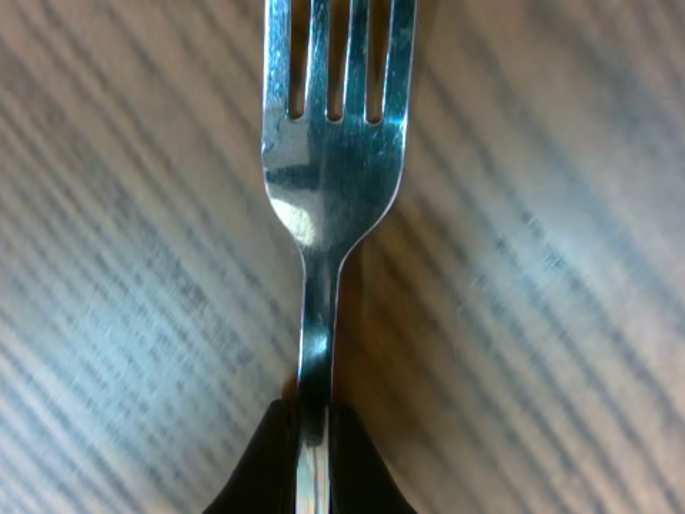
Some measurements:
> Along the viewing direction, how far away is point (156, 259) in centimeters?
8.9
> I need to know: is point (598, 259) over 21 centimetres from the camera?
No
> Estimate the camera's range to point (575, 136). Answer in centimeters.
8.0
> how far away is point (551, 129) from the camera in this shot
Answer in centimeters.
8.0
